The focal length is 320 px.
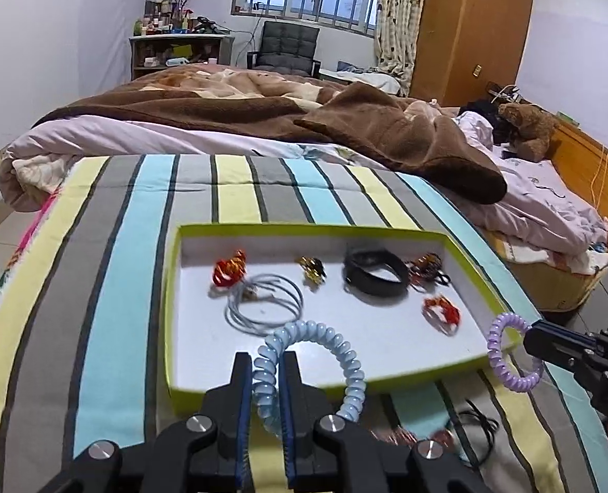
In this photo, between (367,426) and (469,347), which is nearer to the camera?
(367,426)

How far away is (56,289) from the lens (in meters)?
0.200

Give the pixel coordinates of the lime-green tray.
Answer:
(185,389)

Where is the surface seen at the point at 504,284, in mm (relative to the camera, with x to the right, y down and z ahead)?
(253, 39, 341)

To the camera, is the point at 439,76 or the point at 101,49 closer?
the point at 101,49

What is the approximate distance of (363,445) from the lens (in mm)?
64

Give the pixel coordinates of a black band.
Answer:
(374, 275)

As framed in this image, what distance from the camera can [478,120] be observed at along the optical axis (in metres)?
1.067

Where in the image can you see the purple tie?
(496, 351)

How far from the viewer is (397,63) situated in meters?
2.235

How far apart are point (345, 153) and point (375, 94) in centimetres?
31.9

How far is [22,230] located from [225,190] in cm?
118.2

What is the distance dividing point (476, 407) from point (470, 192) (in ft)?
1.921

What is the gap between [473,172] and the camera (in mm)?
618

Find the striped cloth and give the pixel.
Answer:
(112,337)

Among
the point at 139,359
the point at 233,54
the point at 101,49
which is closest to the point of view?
the point at 139,359

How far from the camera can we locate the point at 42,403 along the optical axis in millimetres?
128

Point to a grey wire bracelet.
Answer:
(262, 303)

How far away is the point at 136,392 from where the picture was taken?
0.521ft

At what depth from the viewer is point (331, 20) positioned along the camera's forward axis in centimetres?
223.8

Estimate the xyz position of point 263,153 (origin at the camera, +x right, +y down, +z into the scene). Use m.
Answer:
(-0.074, -0.181, 0.596)

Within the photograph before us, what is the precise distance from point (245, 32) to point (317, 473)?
2876 mm

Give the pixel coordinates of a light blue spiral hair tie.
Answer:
(322, 338)
